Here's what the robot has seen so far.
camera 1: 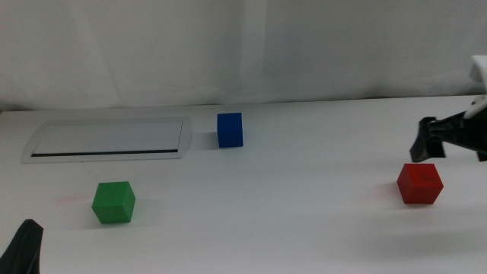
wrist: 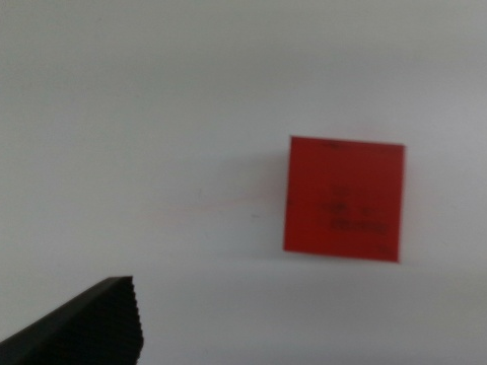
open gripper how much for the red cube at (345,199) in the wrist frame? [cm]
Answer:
4.9
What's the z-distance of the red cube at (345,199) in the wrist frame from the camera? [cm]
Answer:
19.6
